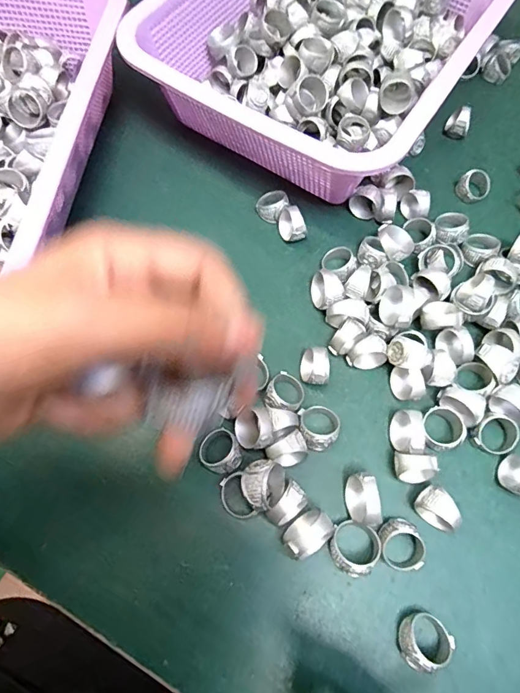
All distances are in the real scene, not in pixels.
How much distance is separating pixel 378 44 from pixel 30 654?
1.778 feet

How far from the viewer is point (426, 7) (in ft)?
1.230

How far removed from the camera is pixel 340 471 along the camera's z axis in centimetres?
27.5

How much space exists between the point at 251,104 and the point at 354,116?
83mm

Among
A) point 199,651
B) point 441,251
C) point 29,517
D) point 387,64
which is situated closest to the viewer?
point 199,651

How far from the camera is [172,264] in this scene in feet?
0.477

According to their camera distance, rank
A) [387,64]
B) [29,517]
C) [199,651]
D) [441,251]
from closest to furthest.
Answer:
[199,651], [29,517], [441,251], [387,64]

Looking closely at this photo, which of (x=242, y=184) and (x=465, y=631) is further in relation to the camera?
(x=242, y=184)

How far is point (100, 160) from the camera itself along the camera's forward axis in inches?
14.02

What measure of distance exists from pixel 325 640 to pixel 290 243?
251 mm

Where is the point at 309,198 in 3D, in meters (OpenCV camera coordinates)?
(0.040, -0.121, 0.351)

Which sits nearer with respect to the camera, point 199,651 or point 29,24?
point 199,651

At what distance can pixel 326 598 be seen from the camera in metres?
0.251

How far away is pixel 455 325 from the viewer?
286 mm

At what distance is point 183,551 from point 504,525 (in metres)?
0.189

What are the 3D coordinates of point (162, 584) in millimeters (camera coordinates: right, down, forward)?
(-55, 132, 257)

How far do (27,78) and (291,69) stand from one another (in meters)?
0.200

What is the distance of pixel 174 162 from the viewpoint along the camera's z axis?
36.2cm

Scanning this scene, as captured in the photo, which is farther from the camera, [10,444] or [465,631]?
[10,444]

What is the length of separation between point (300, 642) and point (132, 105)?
16.56 inches

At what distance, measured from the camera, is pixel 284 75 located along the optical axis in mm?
346

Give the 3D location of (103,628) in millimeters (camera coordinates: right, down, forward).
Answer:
(-84, 151, 249)

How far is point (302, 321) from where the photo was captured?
0.313 meters
